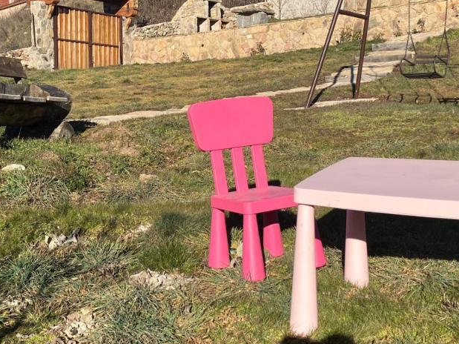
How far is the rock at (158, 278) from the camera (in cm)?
316.2
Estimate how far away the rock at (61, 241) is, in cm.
382.2
